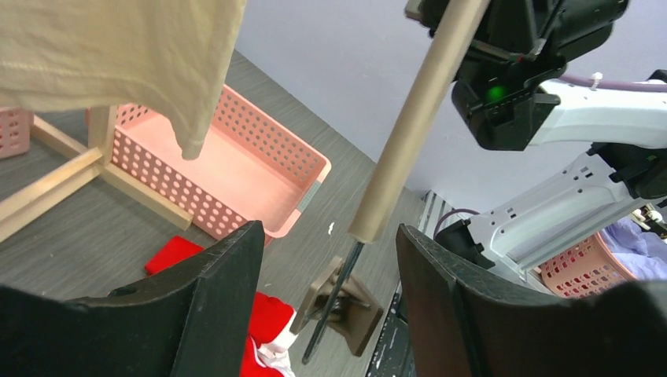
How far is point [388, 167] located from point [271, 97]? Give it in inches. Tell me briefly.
As the crow flies, point [388, 167] to point [271, 97] is 27.6 in.
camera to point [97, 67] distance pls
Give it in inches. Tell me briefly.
Point [97, 67] has a depth from the camera of 9.3 in.
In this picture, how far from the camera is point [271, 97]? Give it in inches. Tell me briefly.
The z-distance from the camera to point [271, 97] is 30.4 in.
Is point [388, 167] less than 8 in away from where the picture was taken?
Yes
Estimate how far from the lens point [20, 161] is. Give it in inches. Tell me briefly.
The depth of point [20, 161] is 15.6 in.
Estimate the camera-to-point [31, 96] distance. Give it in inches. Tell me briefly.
The camera sees point [31, 96] at a depth of 8.8 in.
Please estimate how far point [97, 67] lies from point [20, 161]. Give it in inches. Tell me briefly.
A string stretched from point [97, 67] to point [20, 161] would measure 10.5 in.
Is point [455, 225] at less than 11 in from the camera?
No
